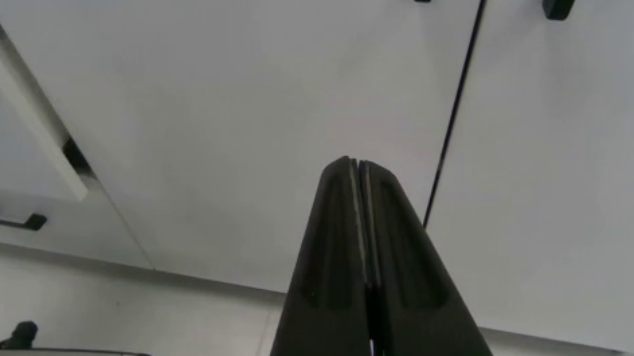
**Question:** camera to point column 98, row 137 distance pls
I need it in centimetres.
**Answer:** 49.4 centimeters

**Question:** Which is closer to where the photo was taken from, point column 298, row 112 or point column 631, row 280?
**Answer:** point column 298, row 112

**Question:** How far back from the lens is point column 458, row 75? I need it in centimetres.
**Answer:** 36.1 centimeters

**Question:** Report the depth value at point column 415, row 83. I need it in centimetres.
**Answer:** 37.3 centimeters

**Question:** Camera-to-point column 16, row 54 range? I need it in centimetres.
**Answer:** 41.8 centimeters

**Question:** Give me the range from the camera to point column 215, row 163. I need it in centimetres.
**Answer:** 49.7 centimeters

